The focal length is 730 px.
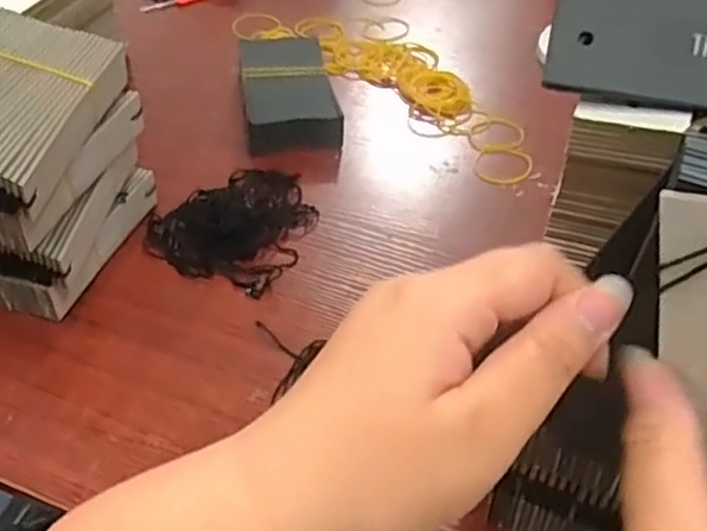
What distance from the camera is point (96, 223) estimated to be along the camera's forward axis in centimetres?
47.7

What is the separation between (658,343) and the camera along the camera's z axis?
22.0cm

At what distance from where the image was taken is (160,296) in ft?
1.640

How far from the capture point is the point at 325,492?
0.198 metres

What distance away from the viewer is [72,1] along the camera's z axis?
0.606m

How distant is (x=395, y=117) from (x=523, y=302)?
0.448 metres

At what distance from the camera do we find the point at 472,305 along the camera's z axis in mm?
209

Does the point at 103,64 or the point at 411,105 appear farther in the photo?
the point at 411,105

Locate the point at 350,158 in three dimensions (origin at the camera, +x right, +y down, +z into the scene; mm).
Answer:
(-3, -89, 607)

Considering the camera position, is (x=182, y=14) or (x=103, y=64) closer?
(x=103, y=64)

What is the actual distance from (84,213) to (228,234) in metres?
0.108

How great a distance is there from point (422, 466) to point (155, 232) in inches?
14.98

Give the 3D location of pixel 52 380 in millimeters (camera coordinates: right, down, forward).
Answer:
(-189, 73, 450)

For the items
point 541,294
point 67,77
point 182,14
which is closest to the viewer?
point 541,294

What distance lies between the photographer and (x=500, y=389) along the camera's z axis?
20.2cm

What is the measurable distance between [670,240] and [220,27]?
64.7 cm

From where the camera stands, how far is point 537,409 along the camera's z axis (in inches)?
8.20

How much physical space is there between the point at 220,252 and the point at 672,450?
371 mm

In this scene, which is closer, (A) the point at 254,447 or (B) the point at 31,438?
(A) the point at 254,447

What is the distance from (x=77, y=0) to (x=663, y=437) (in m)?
0.585

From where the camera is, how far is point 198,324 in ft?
1.593

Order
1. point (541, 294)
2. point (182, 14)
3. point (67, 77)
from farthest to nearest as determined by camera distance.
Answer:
point (182, 14), point (67, 77), point (541, 294)

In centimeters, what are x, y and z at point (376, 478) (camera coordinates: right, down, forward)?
(0.6, 5.6, 19.8)
